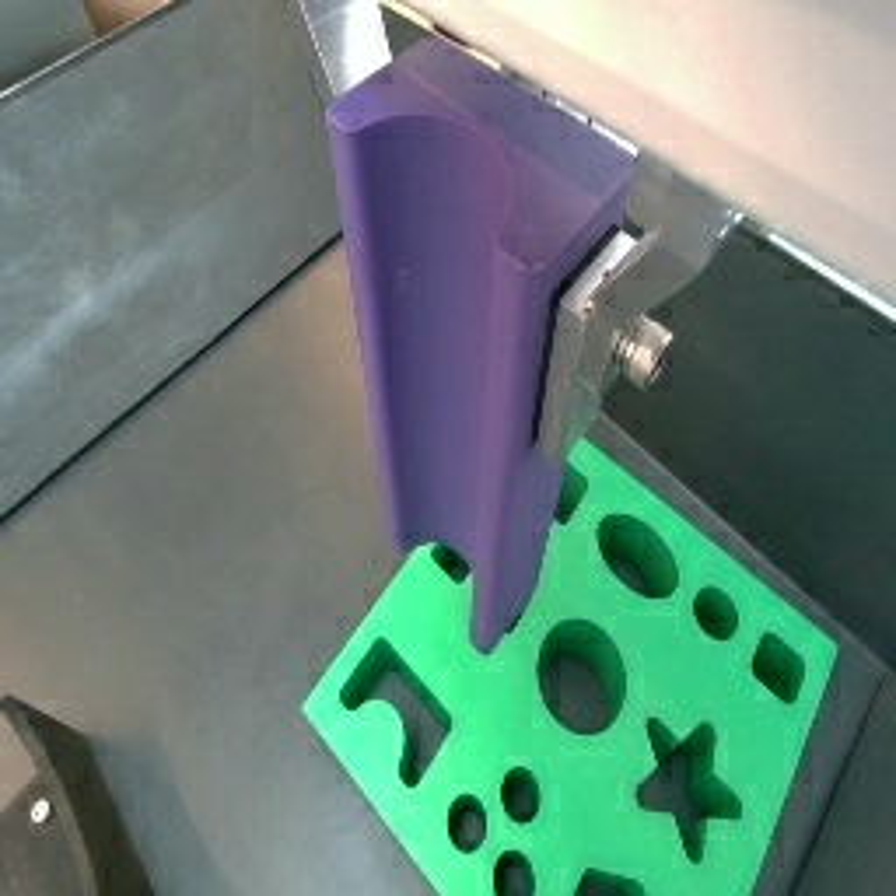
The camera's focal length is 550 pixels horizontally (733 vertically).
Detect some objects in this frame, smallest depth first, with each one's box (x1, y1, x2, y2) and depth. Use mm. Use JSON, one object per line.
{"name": "black plastic part", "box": [0, 696, 150, 896], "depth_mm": 288}
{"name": "green shape sorting board", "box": [304, 441, 836, 896], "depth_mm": 310}
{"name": "black plastic part", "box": [592, 416, 886, 896], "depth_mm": 361}

